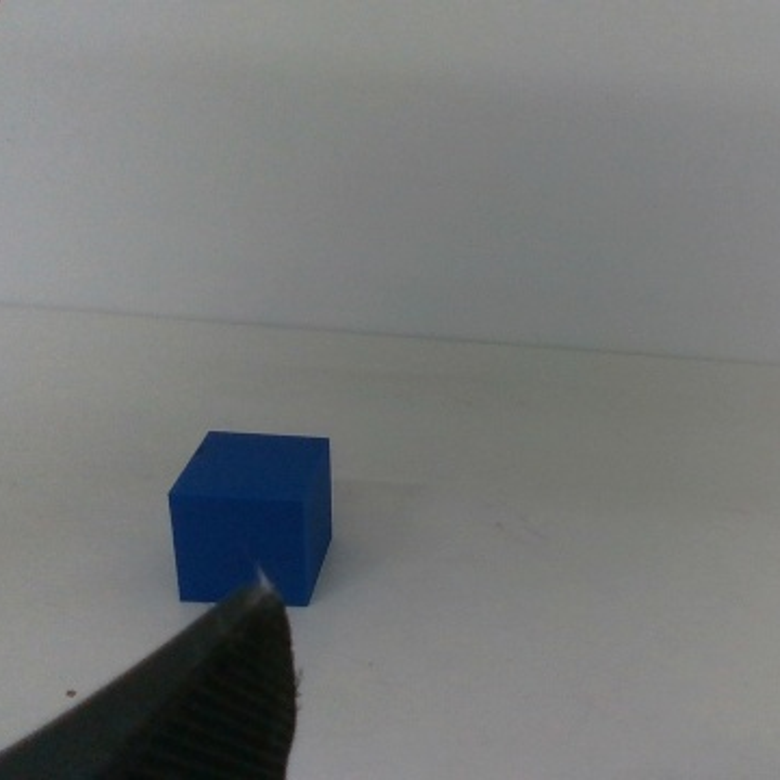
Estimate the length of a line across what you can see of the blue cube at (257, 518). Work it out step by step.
Real size ≈ 6.5 cm
Edge pixels: (169, 515), (331, 521)
Apparent size = √((331 - 169)² + (521 - 515)²) = 162 px
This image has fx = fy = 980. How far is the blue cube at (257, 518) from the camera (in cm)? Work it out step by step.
Depth = focal length · real size / apparent size = 980 · 6.5 / 162 = 39.3 cm
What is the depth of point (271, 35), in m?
0.580
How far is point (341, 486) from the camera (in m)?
0.480
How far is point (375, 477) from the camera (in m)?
0.491
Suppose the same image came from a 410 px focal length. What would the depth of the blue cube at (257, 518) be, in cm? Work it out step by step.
Depth = focal length · real size / apparent size = 410 · 6.5 / 162 = 16.5 cm
